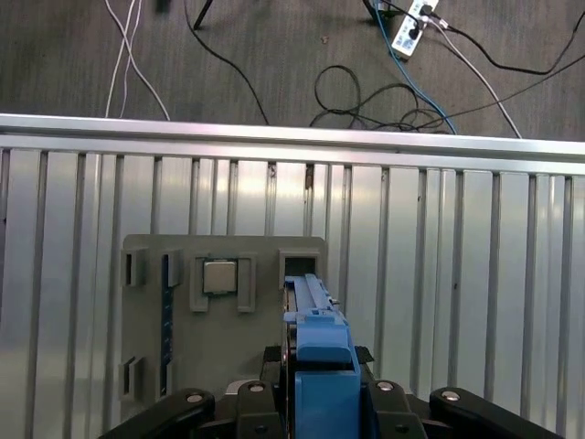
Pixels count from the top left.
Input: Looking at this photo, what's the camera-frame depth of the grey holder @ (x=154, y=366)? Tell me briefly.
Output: Maybe 0.365 meters.
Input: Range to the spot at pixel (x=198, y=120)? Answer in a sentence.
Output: Its depth is about 1.232 meters.
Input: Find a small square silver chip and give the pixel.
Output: (x=218, y=274)
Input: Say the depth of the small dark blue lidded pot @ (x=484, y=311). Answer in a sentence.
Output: I can't find the small dark blue lidded pot in this picture.
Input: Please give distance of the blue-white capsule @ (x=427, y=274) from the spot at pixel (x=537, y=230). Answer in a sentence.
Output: This photo doesn't show any blue-white capsule.
